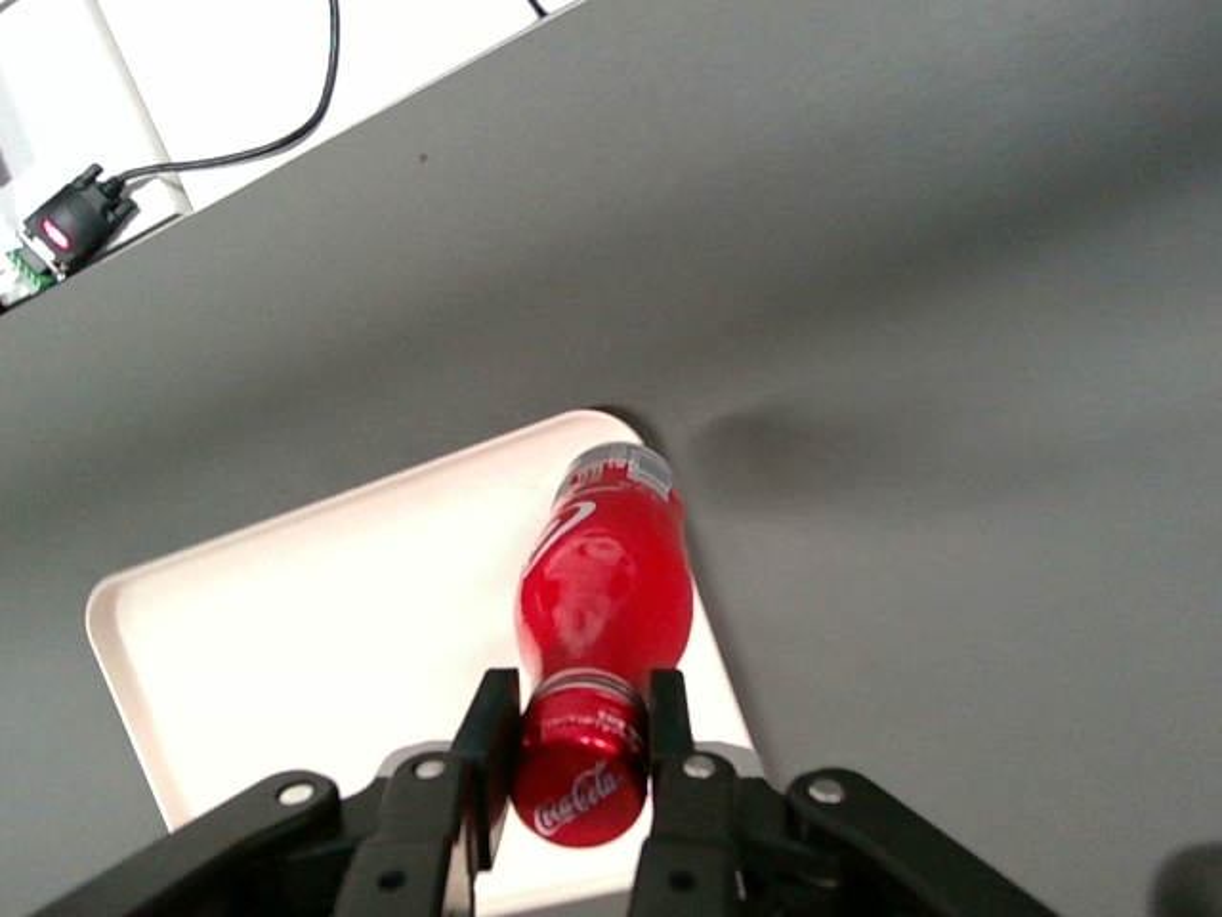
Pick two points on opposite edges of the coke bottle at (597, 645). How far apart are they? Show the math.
Physical size ≈ 4.2 cm
Edge pixels: (519, 644), (685, 647)
Apparent size = √((685 − 519)² + (647 − 644)²) = 166 px
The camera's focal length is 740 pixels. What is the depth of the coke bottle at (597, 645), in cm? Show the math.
Depth = focal length × physical size / apparent size = 740 × 4.2 / 166 = 18.7 cm
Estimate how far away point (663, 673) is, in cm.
14.4
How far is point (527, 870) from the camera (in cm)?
42.8
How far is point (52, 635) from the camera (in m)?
0.467
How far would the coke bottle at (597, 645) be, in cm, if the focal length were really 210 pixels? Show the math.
Depth = focal length × physical size / apparent size = 210 × 4.2 / 166 = 5.3 cm
